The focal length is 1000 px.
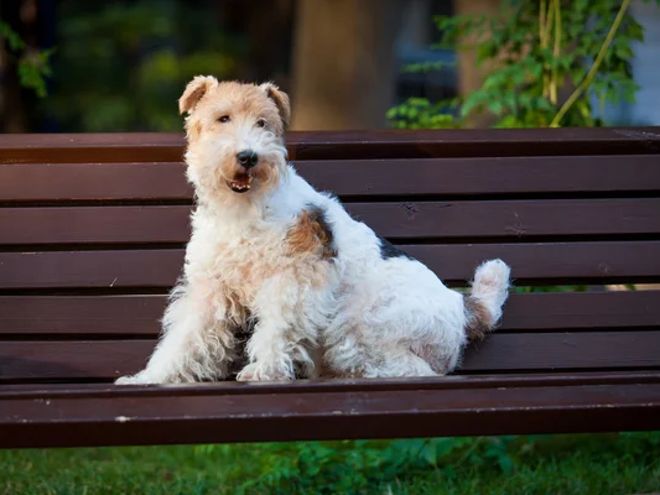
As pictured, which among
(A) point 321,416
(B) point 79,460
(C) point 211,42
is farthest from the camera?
(C) point 211,42

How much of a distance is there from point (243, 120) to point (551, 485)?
213 cm

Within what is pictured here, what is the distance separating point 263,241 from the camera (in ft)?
11.6

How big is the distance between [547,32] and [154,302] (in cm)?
265

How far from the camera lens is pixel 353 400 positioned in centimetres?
285

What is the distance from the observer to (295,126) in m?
8.53

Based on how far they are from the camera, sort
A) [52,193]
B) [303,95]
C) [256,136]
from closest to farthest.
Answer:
1. [256,136]
2. [52,193]
3. [303,95]

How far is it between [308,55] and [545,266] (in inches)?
187

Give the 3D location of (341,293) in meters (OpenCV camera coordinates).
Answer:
(0.04, 0.17, 3.70)

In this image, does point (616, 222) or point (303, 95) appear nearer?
point (616, 222)

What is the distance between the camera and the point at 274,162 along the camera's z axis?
3.44 m

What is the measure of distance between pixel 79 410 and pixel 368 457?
198cm

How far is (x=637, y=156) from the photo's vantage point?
4184mm

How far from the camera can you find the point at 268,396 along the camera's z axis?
2890 millimetres

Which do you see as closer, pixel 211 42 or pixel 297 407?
pixel 297 407

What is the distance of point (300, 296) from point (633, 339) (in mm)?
1442

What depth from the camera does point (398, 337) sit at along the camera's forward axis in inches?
144

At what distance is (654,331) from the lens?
406cm

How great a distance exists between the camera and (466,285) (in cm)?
418

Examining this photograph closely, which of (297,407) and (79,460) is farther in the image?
(79,460)

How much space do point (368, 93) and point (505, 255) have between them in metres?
4.45

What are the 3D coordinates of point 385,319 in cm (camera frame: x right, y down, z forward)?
(20, 26, 366)

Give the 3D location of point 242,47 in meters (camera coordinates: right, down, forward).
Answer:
(-1.34, -3.04, 15.27)
